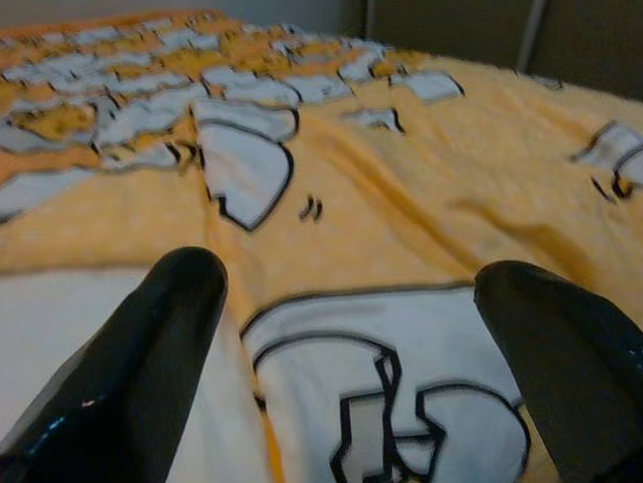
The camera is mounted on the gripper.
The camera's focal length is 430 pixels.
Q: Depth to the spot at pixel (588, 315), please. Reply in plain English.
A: Seen from the camera, the spot at pixel (588, 315) lies at a depth of 7.1 centimeters.
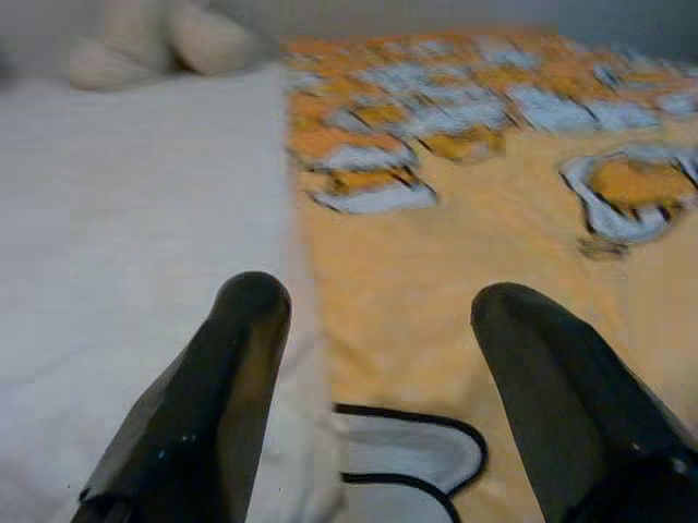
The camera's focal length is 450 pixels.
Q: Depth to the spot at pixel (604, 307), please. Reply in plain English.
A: Seen from the camera, the spot at pixel (604, 307) lies at a depth of 31.5 centimeters.
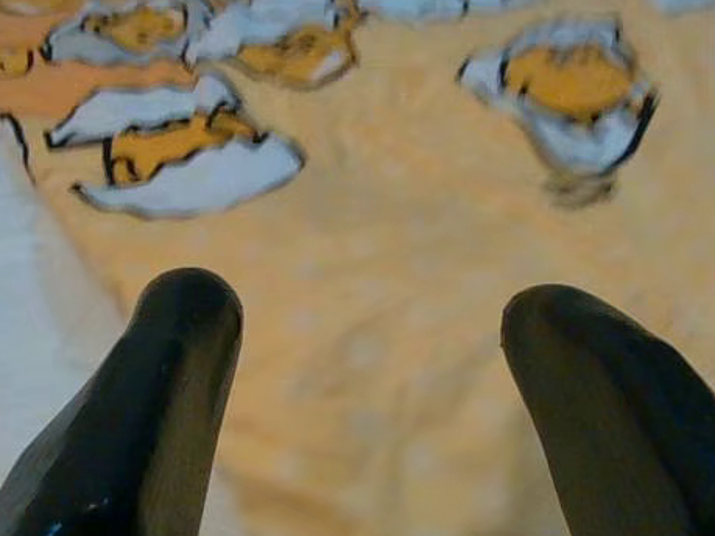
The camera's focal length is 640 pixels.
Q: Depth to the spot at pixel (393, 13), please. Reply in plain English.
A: Seen from the camera, the spot at pixel (393, 13) lies at a depth of 59.4 centimeters.
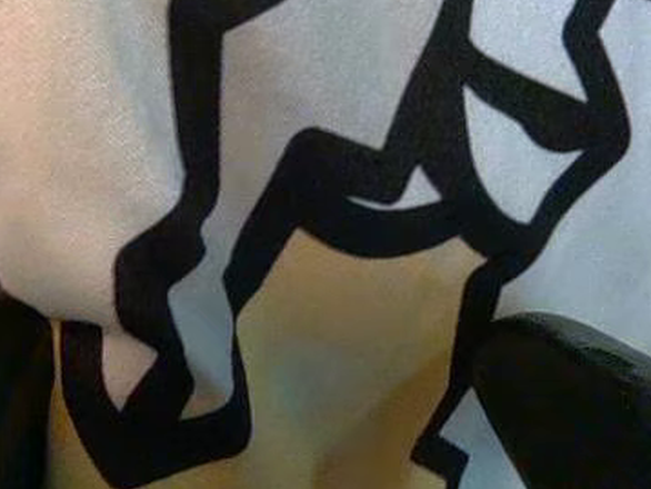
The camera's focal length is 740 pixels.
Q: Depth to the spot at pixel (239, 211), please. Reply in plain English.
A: Seen from the camera, the spot at pixel (239, 211) lies at a depth of 7.9 centimeters.
